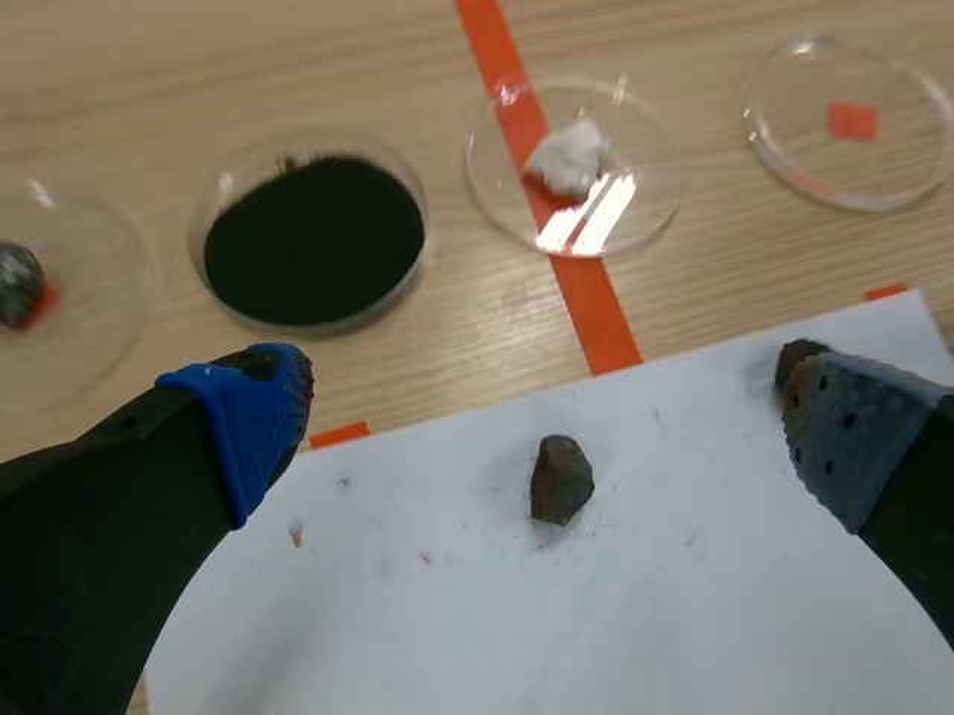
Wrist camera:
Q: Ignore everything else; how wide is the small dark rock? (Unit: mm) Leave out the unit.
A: 22
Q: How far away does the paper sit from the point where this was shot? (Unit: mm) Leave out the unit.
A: 185
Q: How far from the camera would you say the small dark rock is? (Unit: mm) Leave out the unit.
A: 179
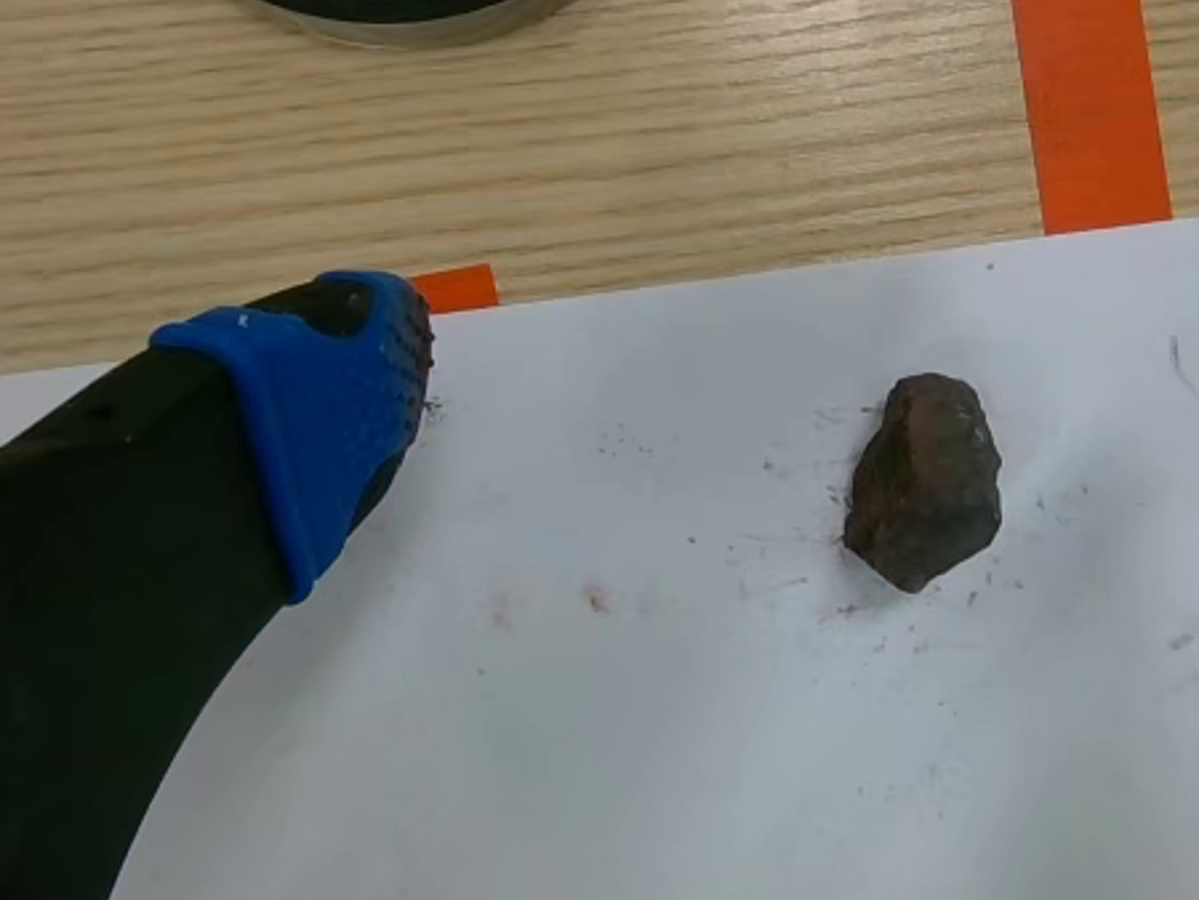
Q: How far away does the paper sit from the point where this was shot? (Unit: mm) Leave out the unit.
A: 153
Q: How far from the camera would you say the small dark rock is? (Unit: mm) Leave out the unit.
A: 135
